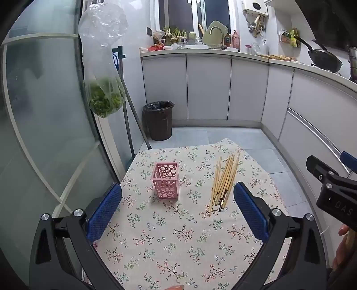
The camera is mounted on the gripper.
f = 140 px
Which of the surface at (102, 221) and the pink perforated holder at (166, 181) is the camera farther from?
Answer: pink perforated holder at (166, 181)
What's the camera depth reading for the floral tablecloth at (179, 234), in m? Number only.
Answer: 0.328
the depth at the black bin at (158, 120), in m? Number only.
Answer: 1.109
How far off is the surface at (235, 40) from the black bin at (158, 120), in m? Number only.
Answer: 1.451
With the surface at (228, 214) as zero, what's the depth of the surface at (224, 63), in m? Number only.
Answer: 0.644
